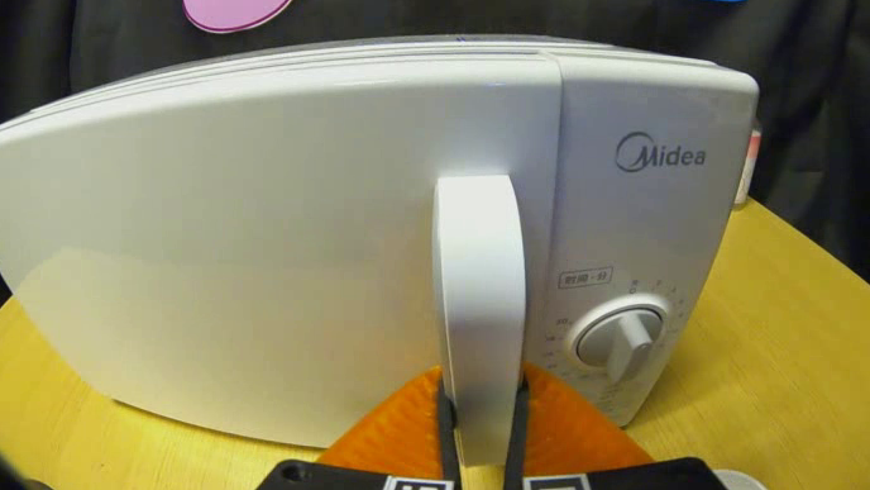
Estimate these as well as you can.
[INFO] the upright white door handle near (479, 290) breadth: 2 cm
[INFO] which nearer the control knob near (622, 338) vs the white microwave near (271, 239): the white microwave
